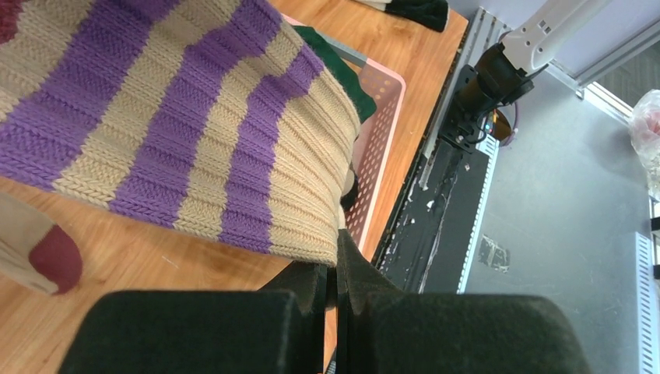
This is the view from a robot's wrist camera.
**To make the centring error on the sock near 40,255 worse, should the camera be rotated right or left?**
Right

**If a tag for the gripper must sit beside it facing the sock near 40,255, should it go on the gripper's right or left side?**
Left

